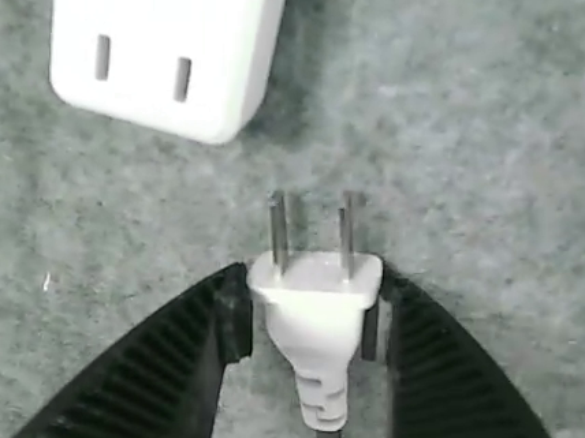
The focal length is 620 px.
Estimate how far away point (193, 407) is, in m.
0.096
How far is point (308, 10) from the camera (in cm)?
10.7
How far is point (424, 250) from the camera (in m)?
0.124
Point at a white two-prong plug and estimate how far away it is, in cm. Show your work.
Pixel: (315, 294)
Endpoints: (255, 293), (362, 319)
Size in the image = sqrt((362 - 255)^2 + (319 - 293)^2) = 110 px
Actual size ≈ 2.1 cm
Depth = focal length * actual size / size in the image = 620 * 2.1 / 110 = 11.8 cm
